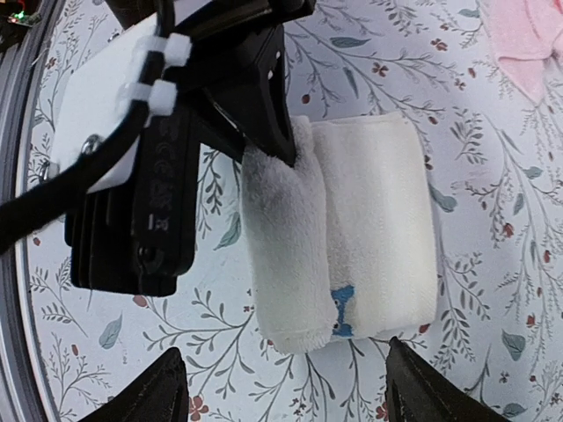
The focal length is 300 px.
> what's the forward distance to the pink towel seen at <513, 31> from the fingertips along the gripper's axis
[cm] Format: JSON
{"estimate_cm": 22.3}
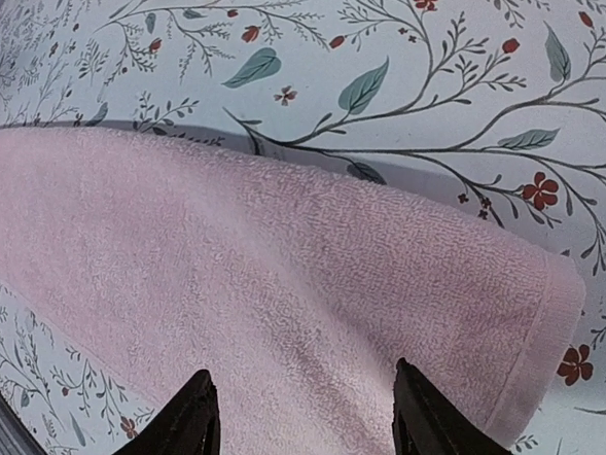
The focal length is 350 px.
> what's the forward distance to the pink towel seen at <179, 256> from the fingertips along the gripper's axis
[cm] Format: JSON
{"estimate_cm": 7.6}
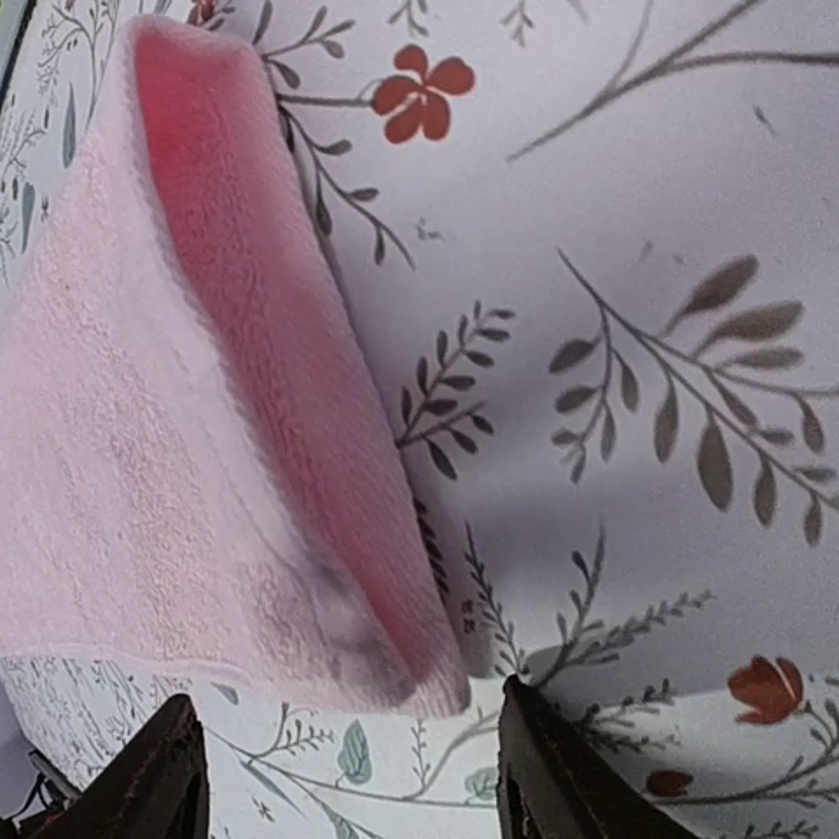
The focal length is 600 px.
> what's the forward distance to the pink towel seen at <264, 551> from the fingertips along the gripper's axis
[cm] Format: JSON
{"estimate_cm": 2.7}
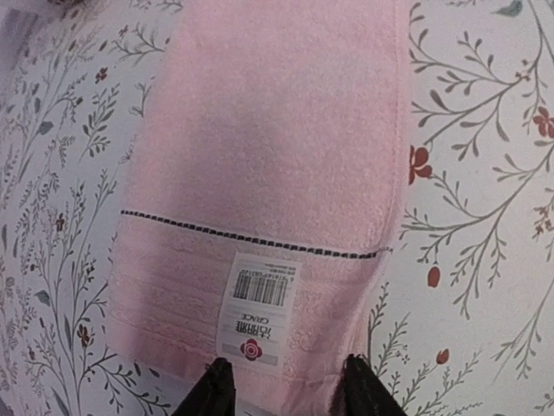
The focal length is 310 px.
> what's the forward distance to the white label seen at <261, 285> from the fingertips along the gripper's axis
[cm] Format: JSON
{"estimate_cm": 5.1}
